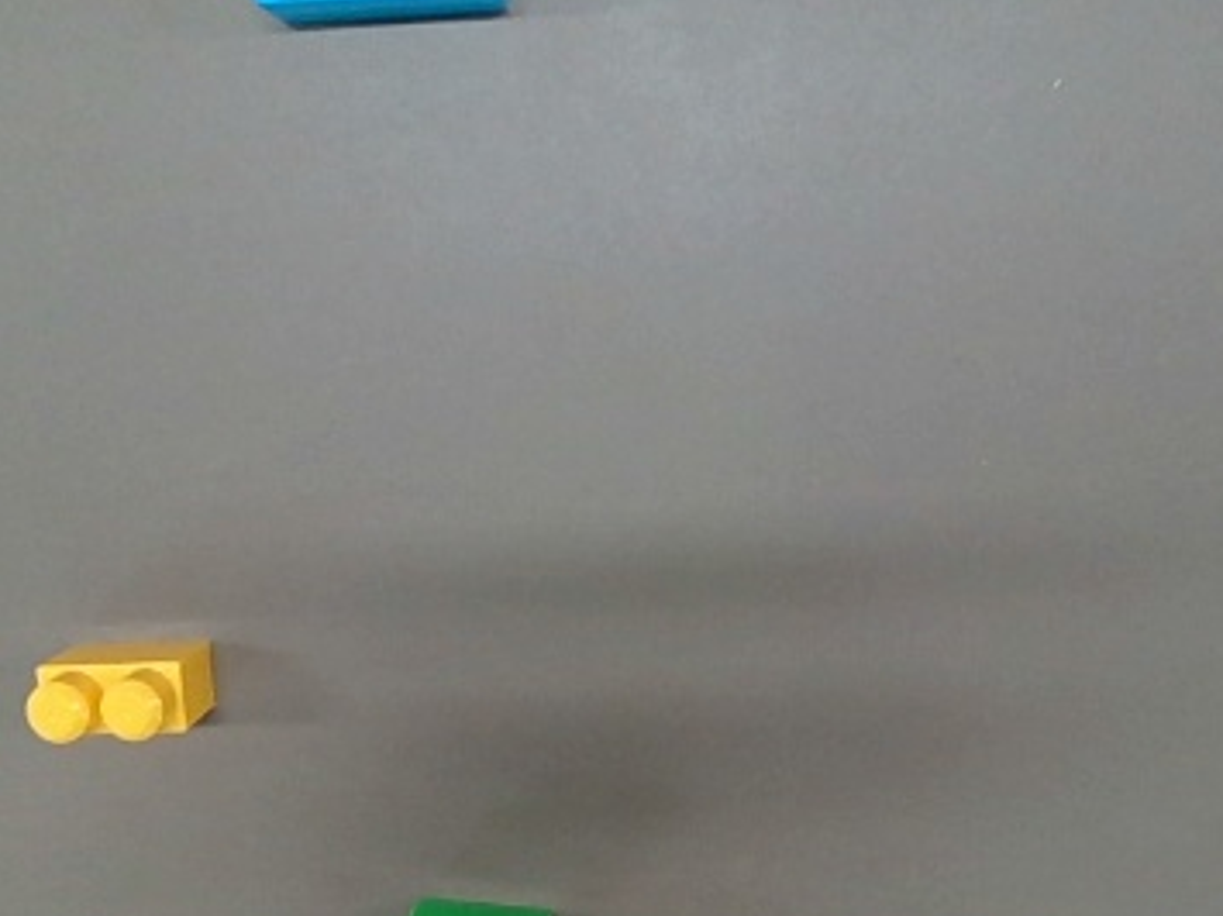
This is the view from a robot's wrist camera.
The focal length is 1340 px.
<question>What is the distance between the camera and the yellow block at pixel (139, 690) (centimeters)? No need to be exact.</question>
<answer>55 cm.</answer>
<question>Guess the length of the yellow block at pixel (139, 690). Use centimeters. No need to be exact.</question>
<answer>7 cm.</answer>
